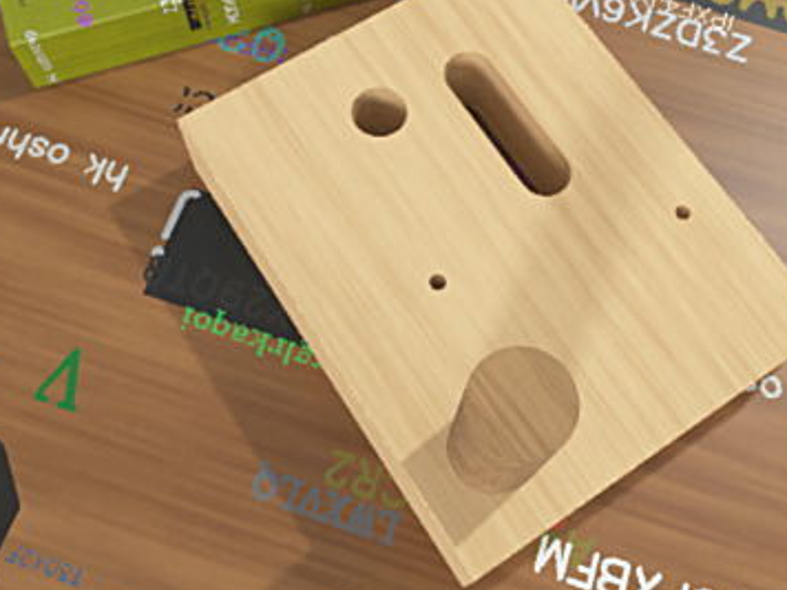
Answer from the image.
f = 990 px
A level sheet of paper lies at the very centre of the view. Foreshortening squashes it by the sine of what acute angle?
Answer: 72 deg
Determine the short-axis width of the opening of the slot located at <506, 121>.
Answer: 15 mm
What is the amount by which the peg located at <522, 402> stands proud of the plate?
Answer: 52 mm
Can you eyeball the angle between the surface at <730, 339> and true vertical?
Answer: 90 deg
